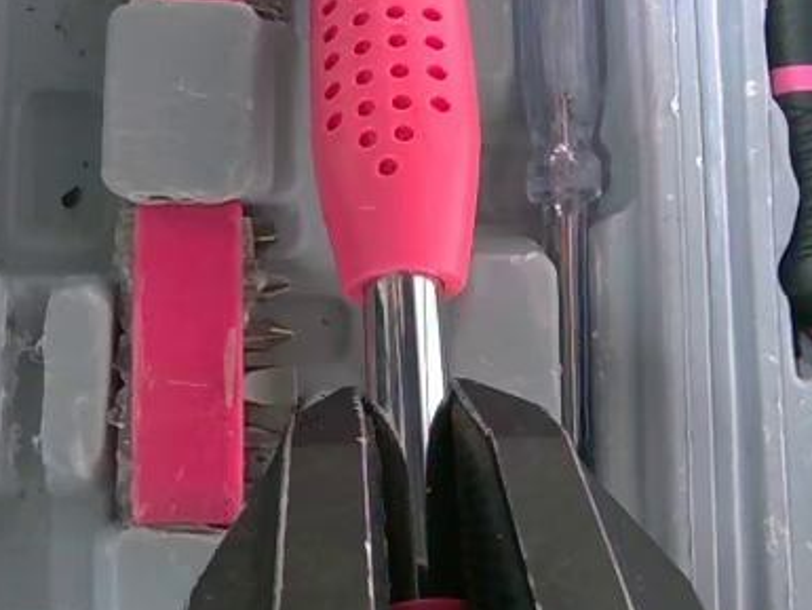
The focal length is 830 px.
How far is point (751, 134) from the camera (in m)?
0.124
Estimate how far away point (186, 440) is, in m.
0.119
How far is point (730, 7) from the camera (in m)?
0.125
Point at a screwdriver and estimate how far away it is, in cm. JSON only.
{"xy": [393, 62], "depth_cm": 10.3}
